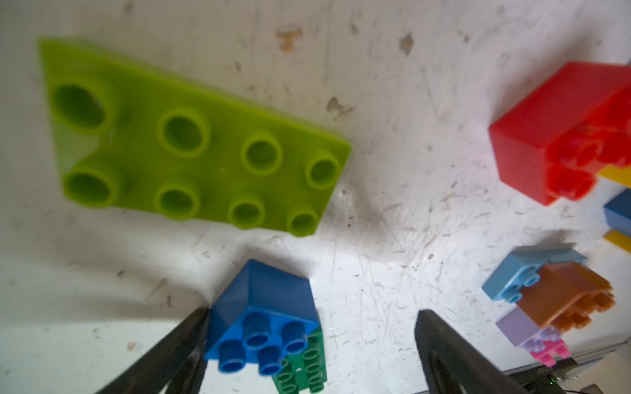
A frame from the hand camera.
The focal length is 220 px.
1. For a person standing where the camera is and facing the same way, which hand, left or right, is nearer to the lime brick at column 163, row 145?
left
2. In the camera's image, would moving the blue square lego brick at column 264, row 315 straight to the right head it toward the lime brick at column 163, row 145?
no
3. First claim: the lime brick at column 163, row 145 is not nearer the camera than the blue square lego brick at column 264, row 315. Second claim: the blue square lego brick at column 264, row 315 is not nearer the camera than the lime brick at column 163, row 145. Which is mistaken, the first claim or the second claim?
the first claim
